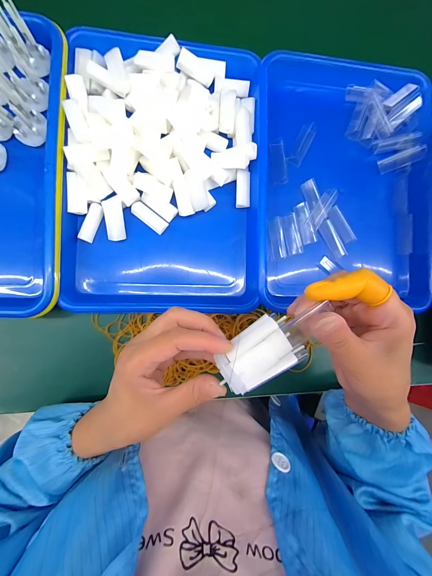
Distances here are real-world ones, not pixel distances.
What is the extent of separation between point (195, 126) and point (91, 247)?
7.65 inches

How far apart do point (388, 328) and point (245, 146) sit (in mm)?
258

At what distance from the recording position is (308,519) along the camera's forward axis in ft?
0.720

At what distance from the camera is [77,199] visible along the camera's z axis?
0.303 meters

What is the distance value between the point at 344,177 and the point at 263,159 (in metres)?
0.162

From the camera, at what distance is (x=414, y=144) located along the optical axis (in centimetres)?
35.8

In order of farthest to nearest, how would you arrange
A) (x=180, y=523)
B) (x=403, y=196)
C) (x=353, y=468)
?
(x=403, y=196) > (x=353, y=468) > (x=180, y=523)

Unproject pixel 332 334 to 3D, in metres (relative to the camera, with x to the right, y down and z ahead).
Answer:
(0.079, 0.031, 0.175)

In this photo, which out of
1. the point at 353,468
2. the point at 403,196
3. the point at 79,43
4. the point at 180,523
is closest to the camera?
the point at 180,523

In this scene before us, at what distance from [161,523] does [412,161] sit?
0.509m

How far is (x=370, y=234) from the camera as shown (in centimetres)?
40.2

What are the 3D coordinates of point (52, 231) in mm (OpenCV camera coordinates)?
(-175, -60, 278)

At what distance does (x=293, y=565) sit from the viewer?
0.185m

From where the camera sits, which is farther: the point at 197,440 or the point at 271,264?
the point at 271,264

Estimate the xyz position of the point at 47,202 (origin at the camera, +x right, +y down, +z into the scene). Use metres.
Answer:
(-0.180, -0.091, 0.277)

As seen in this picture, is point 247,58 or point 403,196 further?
point 403,196

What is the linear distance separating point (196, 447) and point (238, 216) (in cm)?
27.4

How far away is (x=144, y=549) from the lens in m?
0.188

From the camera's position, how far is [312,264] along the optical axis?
1.166 feet

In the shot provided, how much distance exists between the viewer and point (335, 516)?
27.0 cm

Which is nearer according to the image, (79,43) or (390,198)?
(79,43)

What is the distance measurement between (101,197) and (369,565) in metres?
0.449

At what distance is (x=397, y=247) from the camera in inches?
14.87
